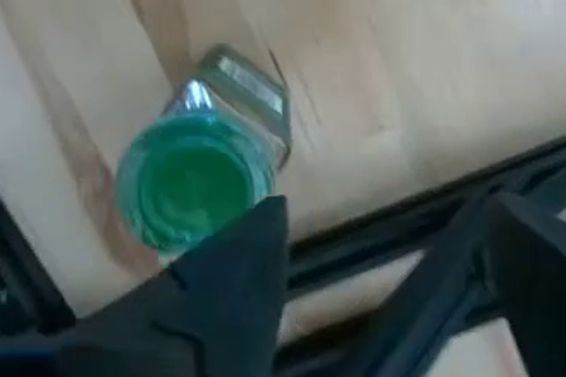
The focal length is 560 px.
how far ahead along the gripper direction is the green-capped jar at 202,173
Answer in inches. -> Approximately 2.1 inches
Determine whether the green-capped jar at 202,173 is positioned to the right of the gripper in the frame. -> No
